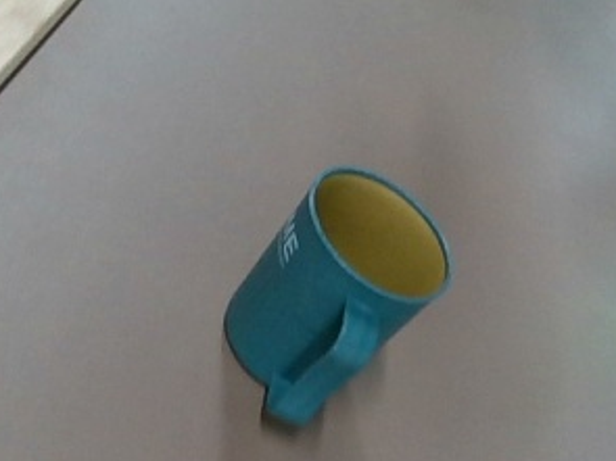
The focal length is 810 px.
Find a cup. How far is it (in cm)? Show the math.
Pixel: (289, 341)
Edges: (244, 366), (414, 202)
Apparent size = sqrt((414 - 244)**2 + (366 - 202)**2) = 236 px
Real size ~ 12.0 cm
Depth = focal length * real size / apparent size = 810 * 12.0 / 236 = 41.2 cm
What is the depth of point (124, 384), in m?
0.38
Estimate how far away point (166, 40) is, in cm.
54.8
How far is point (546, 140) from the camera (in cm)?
80.4
